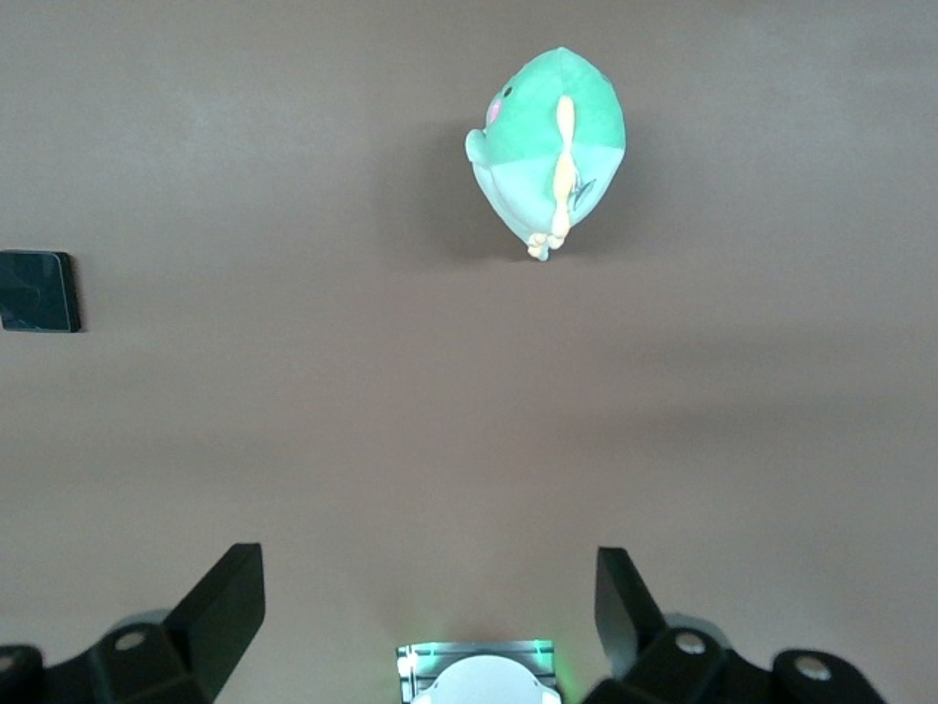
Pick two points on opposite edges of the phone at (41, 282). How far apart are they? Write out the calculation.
Actual size ≈ 8.5 cm
Edge pixels: (41, 251), (41, 332)
Size in the image = 332 - 251 = 81 px
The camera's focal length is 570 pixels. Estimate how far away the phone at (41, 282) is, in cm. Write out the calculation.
Distance = focal length · actual size / size in the image = 570 · 8.5 / 81 = 59.8 cm
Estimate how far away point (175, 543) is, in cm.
67.4
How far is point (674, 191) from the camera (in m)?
0.568
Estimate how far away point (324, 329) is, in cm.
60.7
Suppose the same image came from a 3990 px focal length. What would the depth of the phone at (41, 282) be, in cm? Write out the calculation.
Distance = focal length · actual size / size in the image = 3990 · 8.5 / 81 = 418.7 cm
